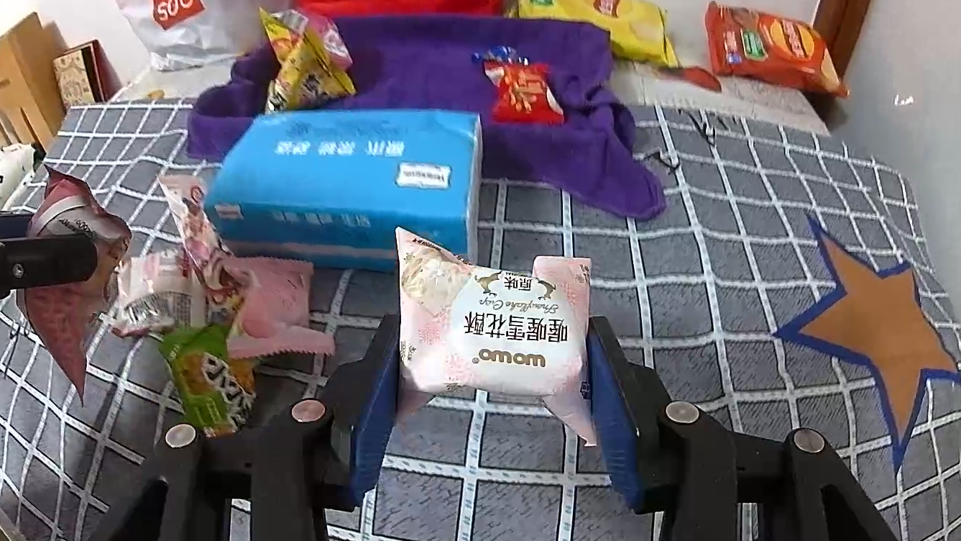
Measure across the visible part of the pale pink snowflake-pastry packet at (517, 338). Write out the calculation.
Actual span ~ 4.5 cm
Edge pixels: (400, 323), (585, 348)
Span in pixels = sqrt((585 - 400)**2 + (348 - 323)**2) = 187 px
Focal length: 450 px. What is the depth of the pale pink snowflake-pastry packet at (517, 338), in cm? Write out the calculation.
Depth = focal length * actual span / span in pixels = 450 * 4.5 / 187 = 10.8 cm
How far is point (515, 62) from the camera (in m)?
0.38
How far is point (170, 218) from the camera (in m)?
0.27
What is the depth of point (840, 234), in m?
0.27
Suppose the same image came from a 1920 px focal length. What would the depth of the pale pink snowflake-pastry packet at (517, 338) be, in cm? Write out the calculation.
Depth = focal length * actual span / span in pixels = 1920 * 4.5 / 187 = 46.2 cm
